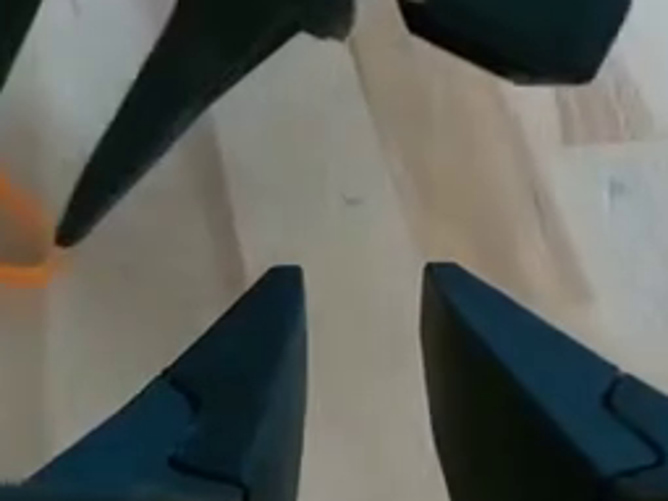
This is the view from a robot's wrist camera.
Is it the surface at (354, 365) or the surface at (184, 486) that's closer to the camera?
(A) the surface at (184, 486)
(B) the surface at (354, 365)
A

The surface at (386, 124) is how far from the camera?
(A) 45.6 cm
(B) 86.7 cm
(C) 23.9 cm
C

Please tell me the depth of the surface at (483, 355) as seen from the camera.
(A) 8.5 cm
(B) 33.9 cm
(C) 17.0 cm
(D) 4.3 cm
A

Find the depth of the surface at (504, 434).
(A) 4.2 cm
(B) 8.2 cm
B

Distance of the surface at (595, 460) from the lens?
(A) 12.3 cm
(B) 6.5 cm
B

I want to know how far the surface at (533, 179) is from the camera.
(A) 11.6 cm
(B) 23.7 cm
B

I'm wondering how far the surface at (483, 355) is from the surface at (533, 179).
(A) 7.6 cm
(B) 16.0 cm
B

